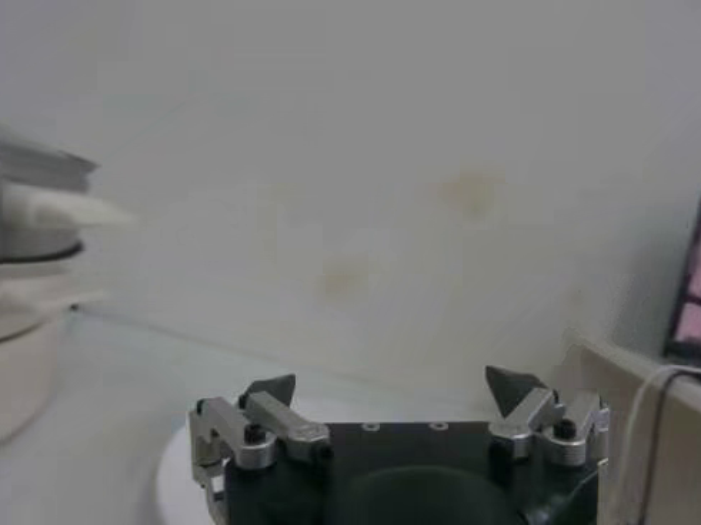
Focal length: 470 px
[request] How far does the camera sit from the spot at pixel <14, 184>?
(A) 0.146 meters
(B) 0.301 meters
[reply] B
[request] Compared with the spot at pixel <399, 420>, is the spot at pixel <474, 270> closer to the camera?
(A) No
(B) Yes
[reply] A
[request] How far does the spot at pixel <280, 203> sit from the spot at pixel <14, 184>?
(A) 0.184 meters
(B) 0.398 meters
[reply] B
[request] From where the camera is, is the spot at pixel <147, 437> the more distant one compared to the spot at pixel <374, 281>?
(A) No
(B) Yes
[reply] A
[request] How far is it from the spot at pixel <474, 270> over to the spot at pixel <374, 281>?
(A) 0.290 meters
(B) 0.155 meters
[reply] B
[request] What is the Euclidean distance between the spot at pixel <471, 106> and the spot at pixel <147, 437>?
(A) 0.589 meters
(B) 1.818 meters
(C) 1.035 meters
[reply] A
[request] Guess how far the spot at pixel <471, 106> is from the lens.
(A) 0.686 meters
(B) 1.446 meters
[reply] A
